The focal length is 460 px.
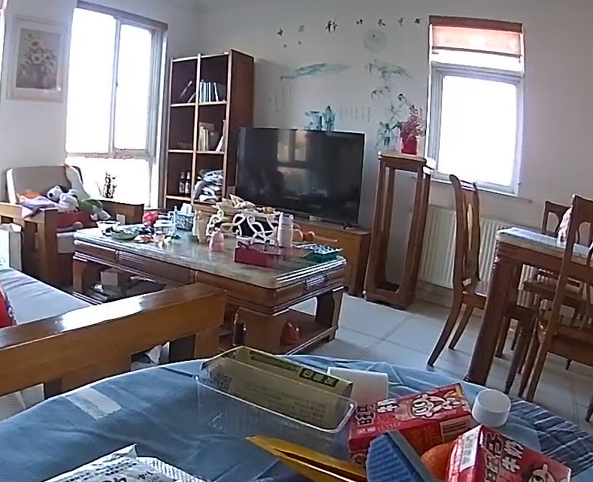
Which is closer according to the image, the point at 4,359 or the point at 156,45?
the point at 4,359

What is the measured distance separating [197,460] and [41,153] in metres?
3.938

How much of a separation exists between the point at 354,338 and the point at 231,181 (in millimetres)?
2423

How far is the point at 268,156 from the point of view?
170.37 inches

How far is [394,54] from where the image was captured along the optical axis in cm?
393.3

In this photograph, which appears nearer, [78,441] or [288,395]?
[78,441]

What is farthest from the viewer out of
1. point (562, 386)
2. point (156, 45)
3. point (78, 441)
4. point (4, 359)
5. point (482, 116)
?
point (156, 45)

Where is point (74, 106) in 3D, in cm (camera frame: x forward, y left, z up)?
(375.1, 193.6, 129.3)

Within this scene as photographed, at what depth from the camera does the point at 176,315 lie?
4.189 feet

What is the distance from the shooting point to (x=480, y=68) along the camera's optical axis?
357.4 cm

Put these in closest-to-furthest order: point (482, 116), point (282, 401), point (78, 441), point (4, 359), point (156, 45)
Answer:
point (78, 441)
point (282, 401)
point (4, 359)
point (482, 116)
point (156, 45)

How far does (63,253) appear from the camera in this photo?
2880mm

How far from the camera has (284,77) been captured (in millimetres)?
4525

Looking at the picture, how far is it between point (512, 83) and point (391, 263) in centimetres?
189.9

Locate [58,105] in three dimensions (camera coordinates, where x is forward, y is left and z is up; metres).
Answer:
(3.607, 2.016, 1.277)

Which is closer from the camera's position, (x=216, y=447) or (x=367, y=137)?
(x=216, y=447)

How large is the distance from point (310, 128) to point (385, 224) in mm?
1286

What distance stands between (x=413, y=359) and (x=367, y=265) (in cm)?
130.9

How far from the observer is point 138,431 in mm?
315

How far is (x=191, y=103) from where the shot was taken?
4.733m

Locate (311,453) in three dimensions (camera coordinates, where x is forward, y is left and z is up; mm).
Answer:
(309, -16, -150)

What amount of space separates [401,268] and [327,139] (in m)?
1.255

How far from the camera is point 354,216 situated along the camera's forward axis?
3.900 meters
